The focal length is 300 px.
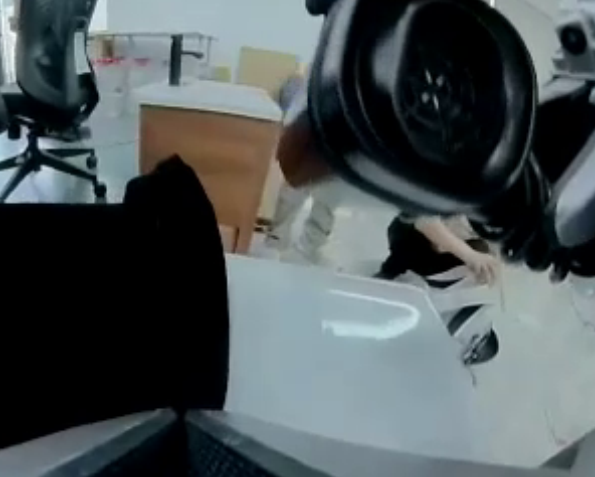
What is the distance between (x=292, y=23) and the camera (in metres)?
2.854

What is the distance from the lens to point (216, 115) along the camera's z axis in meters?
0.803

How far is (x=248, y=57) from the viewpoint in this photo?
2.928m

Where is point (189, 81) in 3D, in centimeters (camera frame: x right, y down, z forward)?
(-38.5, -63.8, 110.1)

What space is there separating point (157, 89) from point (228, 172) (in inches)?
13.59

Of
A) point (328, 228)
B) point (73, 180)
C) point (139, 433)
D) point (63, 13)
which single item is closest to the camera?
point (139, 433)

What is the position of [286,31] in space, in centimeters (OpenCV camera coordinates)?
(2.2, -208.2, 288.6)

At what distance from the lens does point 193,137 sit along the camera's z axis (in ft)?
2.701

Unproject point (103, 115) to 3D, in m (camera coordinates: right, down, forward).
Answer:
(-1.646, -1.173, 2.265)

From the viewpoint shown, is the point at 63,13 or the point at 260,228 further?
the point at 260,228

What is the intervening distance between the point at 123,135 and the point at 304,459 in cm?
234.2

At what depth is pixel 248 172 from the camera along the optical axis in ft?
2.993

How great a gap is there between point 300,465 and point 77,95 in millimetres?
1234

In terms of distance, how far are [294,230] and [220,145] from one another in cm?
84.8

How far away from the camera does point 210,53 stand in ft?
9.116

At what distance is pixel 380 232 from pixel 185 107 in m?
1.667

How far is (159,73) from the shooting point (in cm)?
240.3

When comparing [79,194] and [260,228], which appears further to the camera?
[260,228]

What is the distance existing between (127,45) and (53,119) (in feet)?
7.043

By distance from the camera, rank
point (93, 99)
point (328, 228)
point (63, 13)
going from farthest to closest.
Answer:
point (328, 228), point (93, 99), point (63, 13)

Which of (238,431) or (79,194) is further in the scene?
(79,194)

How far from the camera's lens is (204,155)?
86.0 centimetres

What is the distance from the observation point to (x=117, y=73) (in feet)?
7.493
